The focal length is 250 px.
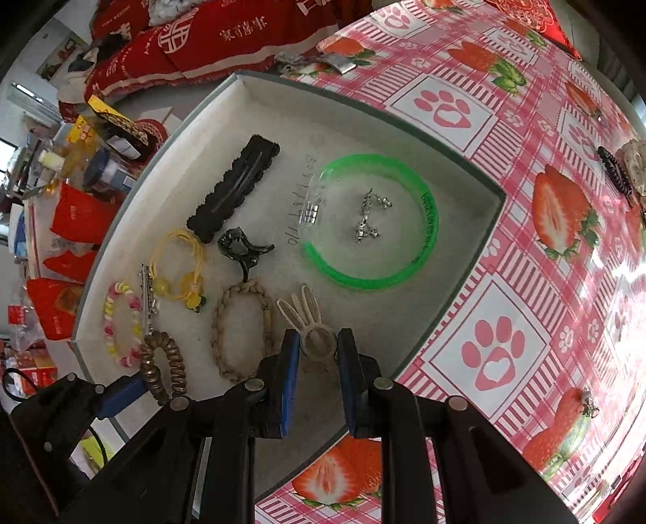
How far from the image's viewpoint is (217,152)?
0.549ft

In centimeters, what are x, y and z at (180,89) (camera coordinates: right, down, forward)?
(-77.6, -106.1, 95.6)

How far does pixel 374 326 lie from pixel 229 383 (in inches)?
3.75

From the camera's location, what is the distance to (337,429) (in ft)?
0.34

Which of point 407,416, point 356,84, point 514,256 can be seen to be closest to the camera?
point 407,416

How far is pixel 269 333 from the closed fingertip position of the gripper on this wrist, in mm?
28

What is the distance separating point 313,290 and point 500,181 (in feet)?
0.48

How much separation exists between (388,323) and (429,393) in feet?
0.17

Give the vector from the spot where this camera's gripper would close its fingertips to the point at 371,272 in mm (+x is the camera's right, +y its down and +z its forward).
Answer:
(28, -38, 1)

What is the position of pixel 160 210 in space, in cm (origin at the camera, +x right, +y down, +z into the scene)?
(-13.0, -5.4, 17.2)

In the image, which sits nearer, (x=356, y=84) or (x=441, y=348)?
(x=441, y=348)

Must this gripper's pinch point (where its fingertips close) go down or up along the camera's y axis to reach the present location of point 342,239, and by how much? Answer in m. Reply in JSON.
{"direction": "up", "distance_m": 0.056}

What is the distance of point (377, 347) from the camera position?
0.412ft

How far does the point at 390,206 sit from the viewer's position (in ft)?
0.43

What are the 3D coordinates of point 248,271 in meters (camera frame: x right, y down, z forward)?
(-0.040, -0.002, 0.144)

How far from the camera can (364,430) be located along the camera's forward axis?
67mm

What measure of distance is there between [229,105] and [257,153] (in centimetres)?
7.0

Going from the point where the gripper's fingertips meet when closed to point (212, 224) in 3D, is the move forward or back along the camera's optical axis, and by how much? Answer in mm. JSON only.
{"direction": "forward", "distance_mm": 19}

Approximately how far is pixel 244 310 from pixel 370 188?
0.338 feet

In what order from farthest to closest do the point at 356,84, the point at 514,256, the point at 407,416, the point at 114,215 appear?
the point at 114,215 > the point at 356,84 > the point at 514,256 > the point at 407,416

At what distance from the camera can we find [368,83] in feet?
0.51

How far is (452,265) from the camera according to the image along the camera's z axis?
0.12 m

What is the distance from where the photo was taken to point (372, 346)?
0.13 m

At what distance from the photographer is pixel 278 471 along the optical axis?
4.59 inches

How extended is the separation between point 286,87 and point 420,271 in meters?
0.15

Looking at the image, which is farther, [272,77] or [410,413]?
[272,77]
